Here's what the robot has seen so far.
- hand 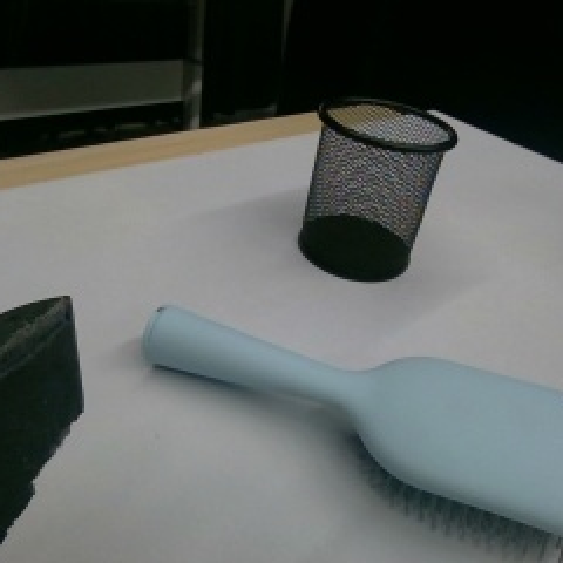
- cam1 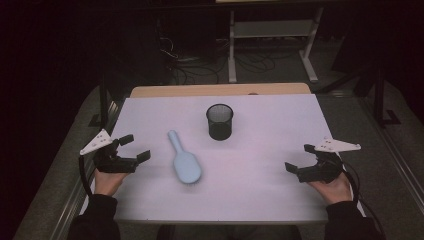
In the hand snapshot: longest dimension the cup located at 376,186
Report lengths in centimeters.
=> In real life, the cup located at 376,186 is about 12.7 centimeters long.
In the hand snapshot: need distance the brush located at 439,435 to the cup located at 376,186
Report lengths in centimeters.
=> A straight line from the brush located at 439,435 to the cup located at 376,186 would be 15.9 centimeters long.
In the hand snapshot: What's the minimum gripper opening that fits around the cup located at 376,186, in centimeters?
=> The cup located at 376,186 has a width of 7.7 centimeters.
